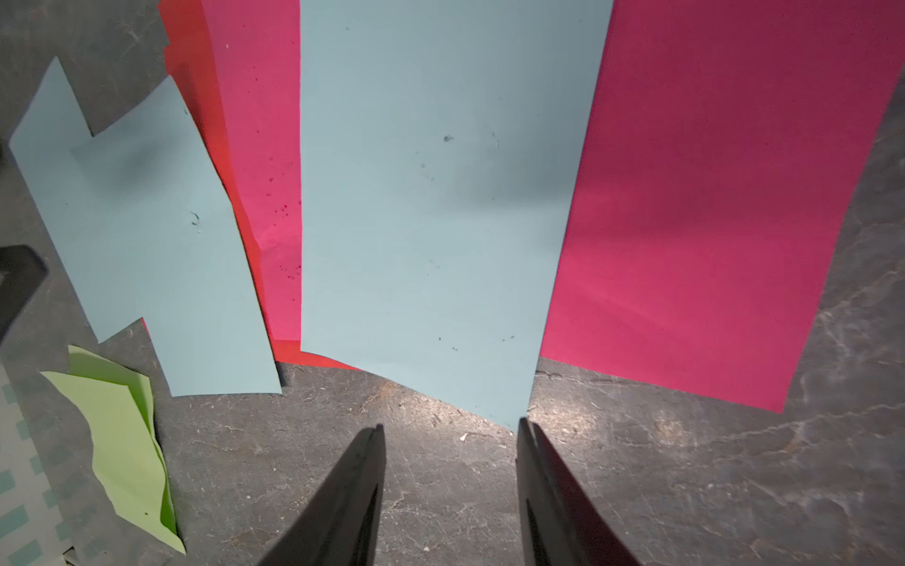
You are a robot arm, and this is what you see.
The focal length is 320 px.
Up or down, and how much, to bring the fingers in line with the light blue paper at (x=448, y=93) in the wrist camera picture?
9.2 centimeters up

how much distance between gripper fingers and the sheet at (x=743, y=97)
approximately 15.6 centimeters

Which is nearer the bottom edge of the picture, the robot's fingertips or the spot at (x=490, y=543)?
the spot at (x=490, y=543)

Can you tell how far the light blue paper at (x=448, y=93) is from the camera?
approximately 15.2 centimeters

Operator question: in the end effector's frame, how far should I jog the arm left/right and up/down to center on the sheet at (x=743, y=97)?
10.8 centimeters right, 9.0 centimeters up

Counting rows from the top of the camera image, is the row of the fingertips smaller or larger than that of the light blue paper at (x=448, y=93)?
larger

